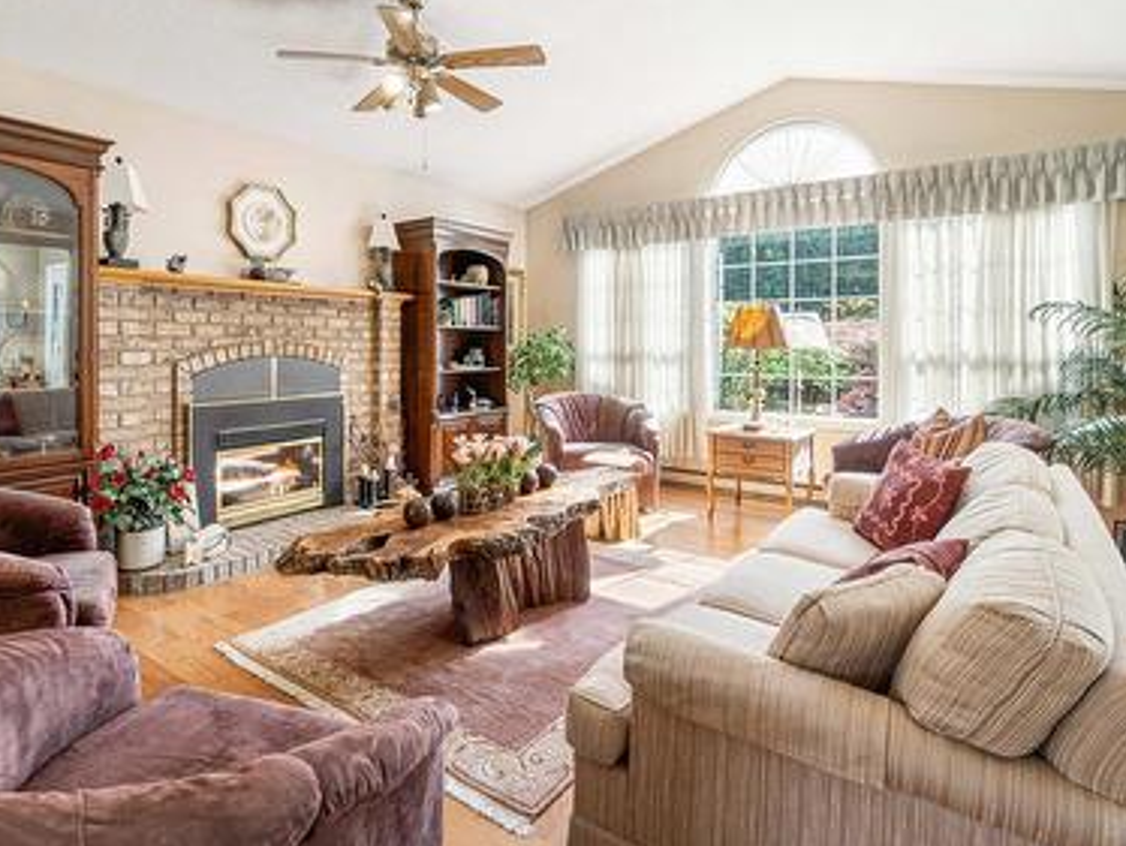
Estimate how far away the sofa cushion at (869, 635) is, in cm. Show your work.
Opposite edges: (910, 563), (841, 681)
True span ~ 26.1 cm
Span in the image = sqrt((910 - 841)**2 + (681 - 563)**2) = 137 px
Focal length ~ 690 px
Distance from the camera = focal length * true span / span in the image = 690 * 26.1 / 137 = 131.5 cm
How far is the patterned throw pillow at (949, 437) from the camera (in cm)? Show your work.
Opposite edges: (912, 434), (986, 434)
True span ~ 35.9 cm
Span in the image = 986 - 912 = 74 px
Distance from the camera = focal length * true span / span in the image = 690 * 35.9 / 74 = 334.7 cm
